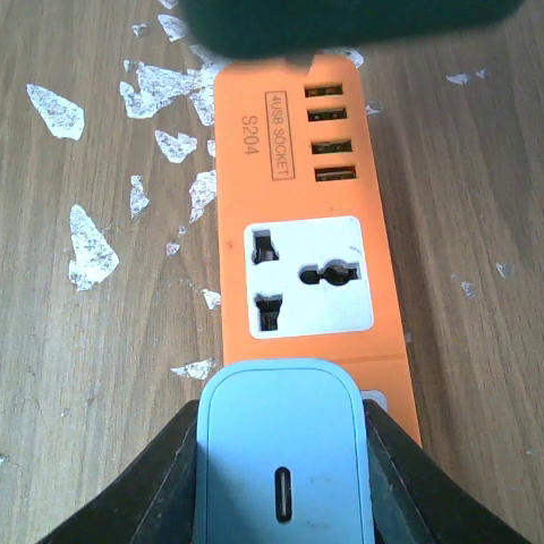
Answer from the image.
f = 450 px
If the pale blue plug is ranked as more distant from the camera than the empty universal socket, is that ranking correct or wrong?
wrong
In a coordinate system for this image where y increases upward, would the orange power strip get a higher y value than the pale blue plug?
yes
